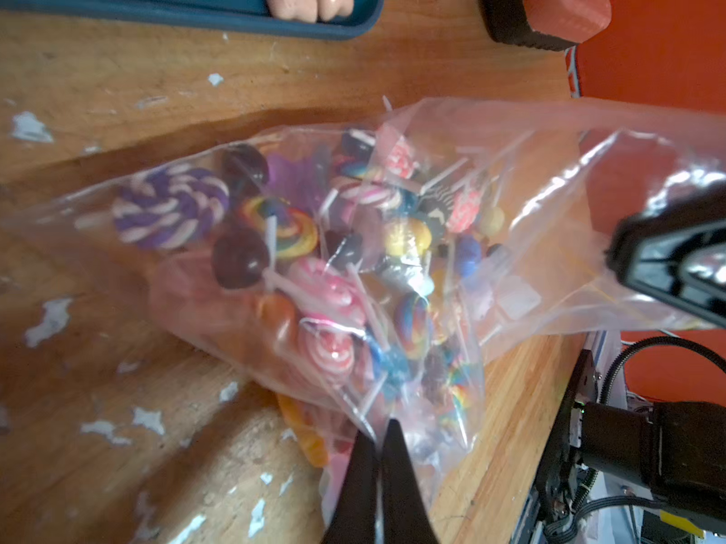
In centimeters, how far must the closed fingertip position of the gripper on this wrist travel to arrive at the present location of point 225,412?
5.0

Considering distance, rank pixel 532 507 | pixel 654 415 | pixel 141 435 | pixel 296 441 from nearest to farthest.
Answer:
pixel 141 435
pixel 296 441
pixel 532 507
pixel 654 415

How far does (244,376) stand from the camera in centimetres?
10.8

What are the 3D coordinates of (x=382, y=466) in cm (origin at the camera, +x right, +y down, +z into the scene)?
(0.5, 4.5, 7.6)

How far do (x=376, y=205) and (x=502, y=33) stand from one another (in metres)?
0.235

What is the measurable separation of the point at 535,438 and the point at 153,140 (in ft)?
1.095

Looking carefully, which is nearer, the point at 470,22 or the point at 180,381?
the point at 180,381

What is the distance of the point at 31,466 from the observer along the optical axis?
0.076 m

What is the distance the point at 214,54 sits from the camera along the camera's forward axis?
10.3 cm

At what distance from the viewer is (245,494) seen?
0.352 ft

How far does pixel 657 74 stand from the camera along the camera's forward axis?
15.42 inches

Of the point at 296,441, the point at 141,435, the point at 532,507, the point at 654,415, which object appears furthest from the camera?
the point at 654,415

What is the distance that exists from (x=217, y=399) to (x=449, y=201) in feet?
0.337

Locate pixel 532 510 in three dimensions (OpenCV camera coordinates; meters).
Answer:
(0.149, 0.195, 0.266)

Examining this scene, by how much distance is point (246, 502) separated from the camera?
10.8cm

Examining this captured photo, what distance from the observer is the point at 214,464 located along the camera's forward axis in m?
0.101

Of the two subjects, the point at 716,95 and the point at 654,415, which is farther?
the point at 716,95

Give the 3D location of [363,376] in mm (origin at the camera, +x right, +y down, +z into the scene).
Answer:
(0, 28, 87)

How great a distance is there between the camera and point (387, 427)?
8.8 cm

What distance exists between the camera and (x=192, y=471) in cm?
9.7

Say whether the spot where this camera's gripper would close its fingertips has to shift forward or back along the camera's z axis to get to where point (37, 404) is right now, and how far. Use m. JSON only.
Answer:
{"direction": "back", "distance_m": 0.020}

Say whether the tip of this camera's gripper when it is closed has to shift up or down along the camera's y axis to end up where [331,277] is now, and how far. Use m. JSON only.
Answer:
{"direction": "up", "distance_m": 0.046}

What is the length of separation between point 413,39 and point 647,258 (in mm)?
163

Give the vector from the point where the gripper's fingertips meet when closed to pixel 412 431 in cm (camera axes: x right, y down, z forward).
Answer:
(1.2, 0.0, 0.2)

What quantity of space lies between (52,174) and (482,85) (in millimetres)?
253

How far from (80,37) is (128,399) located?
91 millimetres

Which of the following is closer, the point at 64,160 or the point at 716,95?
the point at 64,160
